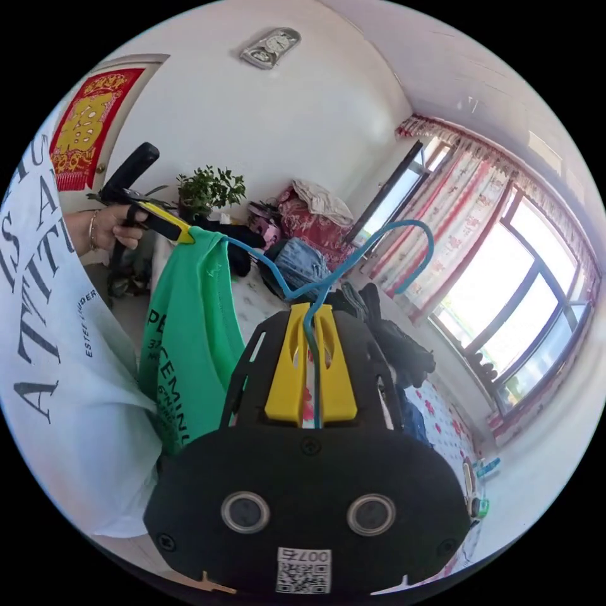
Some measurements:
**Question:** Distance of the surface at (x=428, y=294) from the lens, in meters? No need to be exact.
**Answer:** 1.75m.

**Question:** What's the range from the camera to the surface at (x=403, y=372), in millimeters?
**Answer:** About 672mm from the camera.

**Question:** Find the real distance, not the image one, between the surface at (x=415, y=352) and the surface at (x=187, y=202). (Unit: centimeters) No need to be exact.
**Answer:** Straight line: 165cm.

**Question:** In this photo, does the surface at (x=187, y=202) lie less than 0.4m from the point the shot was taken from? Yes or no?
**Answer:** no

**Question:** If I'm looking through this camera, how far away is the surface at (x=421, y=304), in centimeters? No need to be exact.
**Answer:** 178cm or so.

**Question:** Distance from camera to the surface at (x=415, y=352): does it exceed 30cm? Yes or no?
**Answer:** yes

